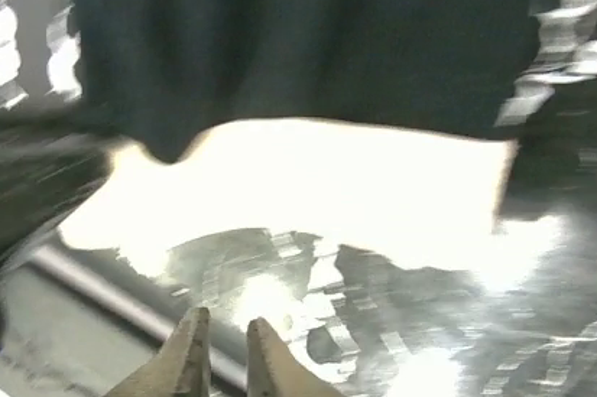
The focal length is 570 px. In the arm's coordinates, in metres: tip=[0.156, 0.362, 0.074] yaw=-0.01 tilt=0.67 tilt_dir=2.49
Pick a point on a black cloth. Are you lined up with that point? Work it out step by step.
Black cloth: pixel (359, 12)
Where the gripper would land if lowered straight down: (323, 239)
Error right in the image ≈ 0.006 m
Error up in the image ≈ 0.073 m
Image right, in the arm's axes = (cos(yaw), sin(yaw)) = (cos(-0.01), sin(-0.01)) = (1.000, -0.010)
Image up, in the arm's axes = (-sin(yaw), cos(yaw)) = (0.010, 1.000)
Move = error right · image right + error up · image up = 0.006 · (1.000, -0.010) + 0.073 · (0.010, 1.000) = (0.007, 0.073) m
Target = tip + move = (0.156, 0.362) + (0.007, 0.073) = (0.163, 0.435) m
Distance to move = √(0.007² + 0.073²) = 0.073 m
Lined up (within 0.02 m)? 0.073 ≥ 0.02, so no
